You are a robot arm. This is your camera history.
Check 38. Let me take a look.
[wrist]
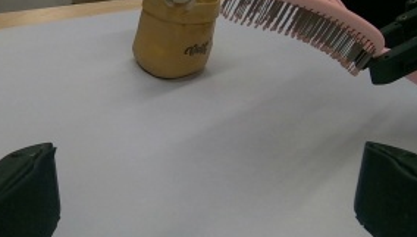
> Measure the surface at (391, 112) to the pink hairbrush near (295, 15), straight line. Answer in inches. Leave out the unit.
8.6
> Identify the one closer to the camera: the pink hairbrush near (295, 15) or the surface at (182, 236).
surface at (182, 236)
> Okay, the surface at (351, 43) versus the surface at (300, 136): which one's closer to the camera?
surface at (351, 43)
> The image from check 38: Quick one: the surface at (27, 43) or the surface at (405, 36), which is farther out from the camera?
surface at (27, 43)
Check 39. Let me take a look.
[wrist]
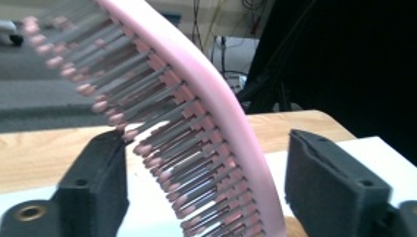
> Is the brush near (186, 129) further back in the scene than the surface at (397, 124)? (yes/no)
No
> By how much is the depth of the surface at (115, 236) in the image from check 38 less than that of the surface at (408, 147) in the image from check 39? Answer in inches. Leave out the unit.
40.5
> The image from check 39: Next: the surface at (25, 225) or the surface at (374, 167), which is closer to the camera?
surface at (25, 225)
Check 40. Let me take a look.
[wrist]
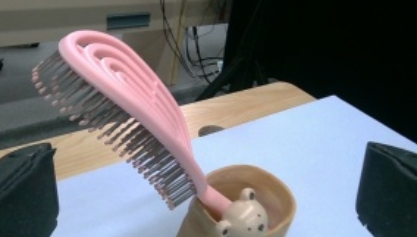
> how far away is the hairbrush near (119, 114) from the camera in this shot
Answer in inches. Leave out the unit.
5.6
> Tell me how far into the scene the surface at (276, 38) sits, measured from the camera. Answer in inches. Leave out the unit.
59.7
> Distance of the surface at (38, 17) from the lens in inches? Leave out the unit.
46.7
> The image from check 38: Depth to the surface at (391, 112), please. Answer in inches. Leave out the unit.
14.9
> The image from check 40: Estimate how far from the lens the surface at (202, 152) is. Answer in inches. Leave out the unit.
15.5
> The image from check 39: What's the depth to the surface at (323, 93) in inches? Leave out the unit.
57.8
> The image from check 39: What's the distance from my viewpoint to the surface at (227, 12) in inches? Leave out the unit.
61.2
